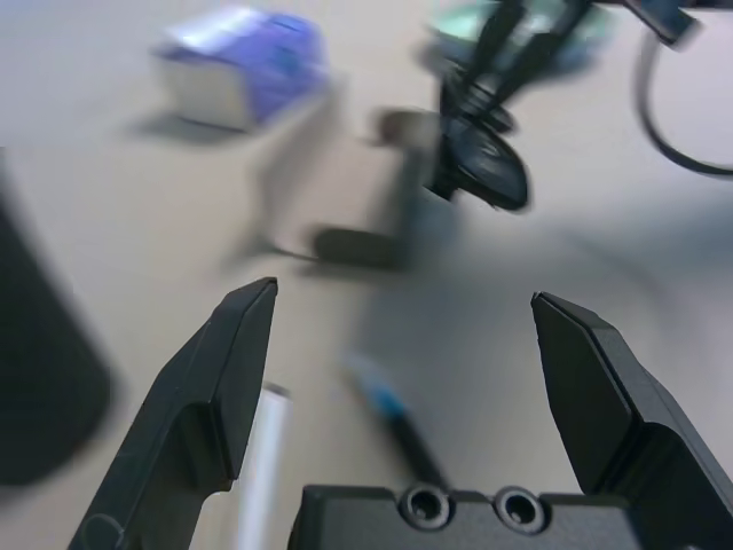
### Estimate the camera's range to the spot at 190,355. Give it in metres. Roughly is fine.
~0.09 m

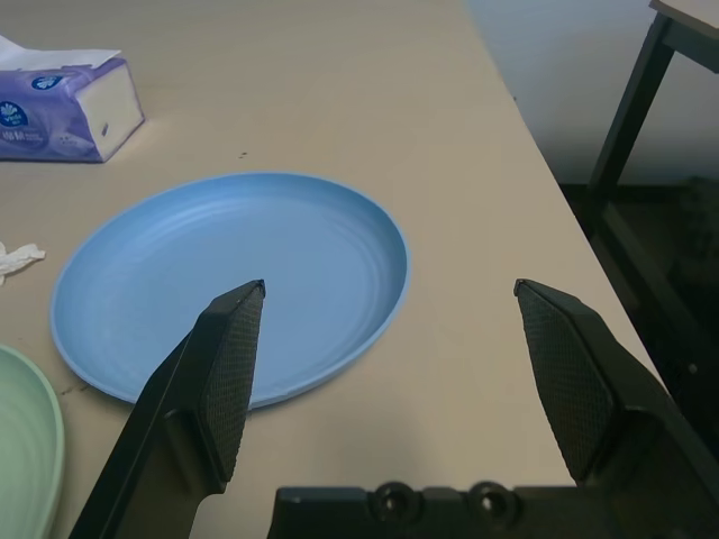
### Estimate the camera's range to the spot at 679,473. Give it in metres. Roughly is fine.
~0.07 m

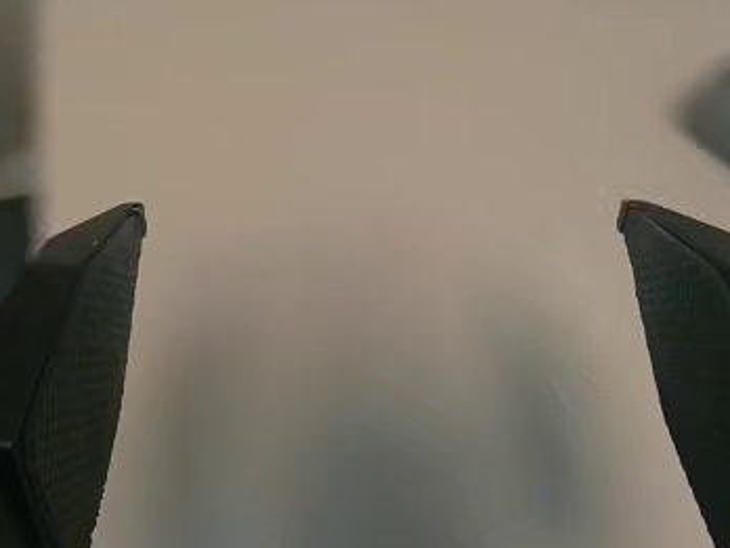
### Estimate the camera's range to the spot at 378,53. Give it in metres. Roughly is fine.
~0.32 m

